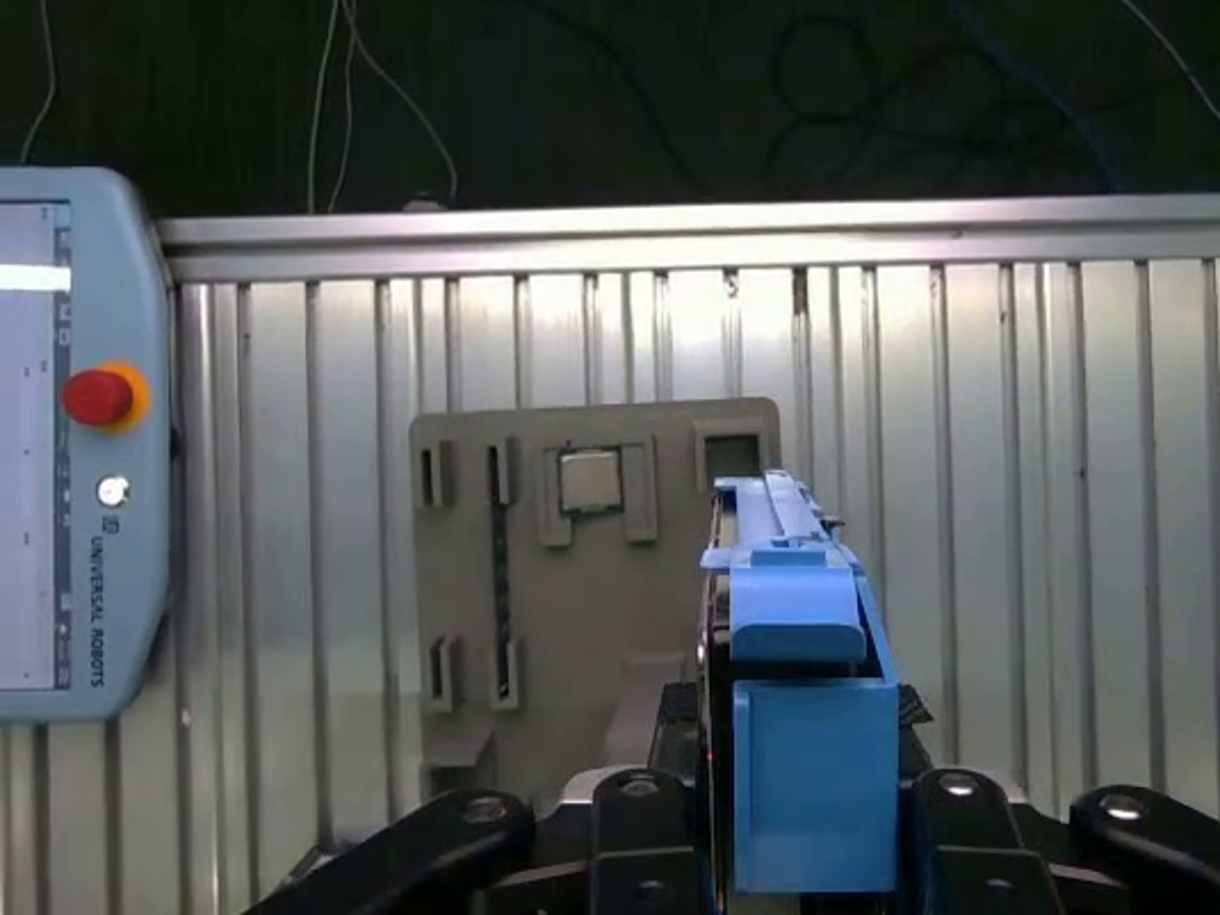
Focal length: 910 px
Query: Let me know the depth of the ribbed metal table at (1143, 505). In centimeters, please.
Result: 52.5 centimeters from the camera.
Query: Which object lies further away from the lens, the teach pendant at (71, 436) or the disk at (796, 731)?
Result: The teach pendant is further.
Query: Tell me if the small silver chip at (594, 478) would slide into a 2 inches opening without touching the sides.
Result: Yes.
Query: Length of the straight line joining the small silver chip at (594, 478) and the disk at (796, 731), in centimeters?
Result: 39.5 centimeters
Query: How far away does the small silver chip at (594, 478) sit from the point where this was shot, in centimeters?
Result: Close to 50.0 centimeters.
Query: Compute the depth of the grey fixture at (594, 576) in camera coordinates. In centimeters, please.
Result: Roughly 50.7 centimeters.
